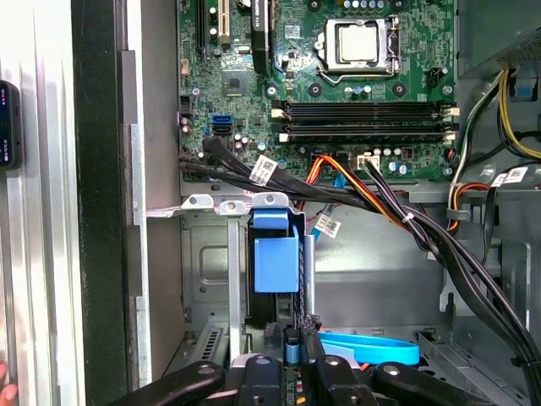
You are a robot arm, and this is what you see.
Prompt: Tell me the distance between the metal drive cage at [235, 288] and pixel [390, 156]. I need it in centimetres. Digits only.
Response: 19.9

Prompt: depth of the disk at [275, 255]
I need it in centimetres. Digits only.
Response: 15.8

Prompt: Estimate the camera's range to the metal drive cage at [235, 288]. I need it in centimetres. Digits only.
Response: 16.2

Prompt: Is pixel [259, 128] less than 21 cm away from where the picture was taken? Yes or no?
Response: No.

